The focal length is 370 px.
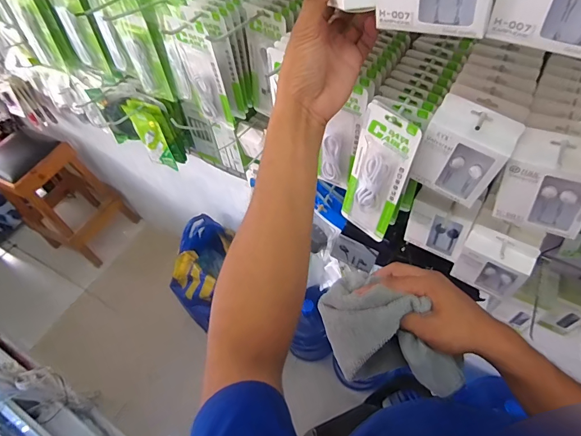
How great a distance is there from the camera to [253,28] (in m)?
0.581

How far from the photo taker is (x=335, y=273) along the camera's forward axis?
1149 millimetres

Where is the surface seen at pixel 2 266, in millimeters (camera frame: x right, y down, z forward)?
(-1663, 277, 2312)

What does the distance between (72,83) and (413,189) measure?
925mm

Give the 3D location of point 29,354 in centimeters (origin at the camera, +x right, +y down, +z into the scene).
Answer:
(-119.6, 63.0, 183.9)

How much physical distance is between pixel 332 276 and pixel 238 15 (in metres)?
0.814

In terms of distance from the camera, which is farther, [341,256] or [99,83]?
[99,83]

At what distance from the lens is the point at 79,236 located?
207.4cm

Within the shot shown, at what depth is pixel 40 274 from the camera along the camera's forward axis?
234.3 cm

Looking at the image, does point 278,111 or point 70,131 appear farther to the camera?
point 70,131

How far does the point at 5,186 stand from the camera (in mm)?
1696

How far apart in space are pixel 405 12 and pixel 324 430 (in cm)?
139.2

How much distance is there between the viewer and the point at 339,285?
1.535ft

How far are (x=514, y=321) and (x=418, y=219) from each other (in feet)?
1.702

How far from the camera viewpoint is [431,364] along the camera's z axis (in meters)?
0.411

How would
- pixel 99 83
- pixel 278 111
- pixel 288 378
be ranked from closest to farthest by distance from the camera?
pixel 278 111, pixel 99 83, pixel 288 378

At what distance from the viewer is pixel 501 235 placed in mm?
498

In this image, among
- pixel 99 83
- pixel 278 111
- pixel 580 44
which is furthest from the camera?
pixel 99 83

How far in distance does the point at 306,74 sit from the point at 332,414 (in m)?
1.723

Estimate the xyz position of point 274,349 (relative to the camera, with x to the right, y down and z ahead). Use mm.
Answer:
(-13, 122, 350)

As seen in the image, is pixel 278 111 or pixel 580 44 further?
pixel 278 111

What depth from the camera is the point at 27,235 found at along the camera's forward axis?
2296 millimetres

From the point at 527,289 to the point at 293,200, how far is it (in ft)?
2.189
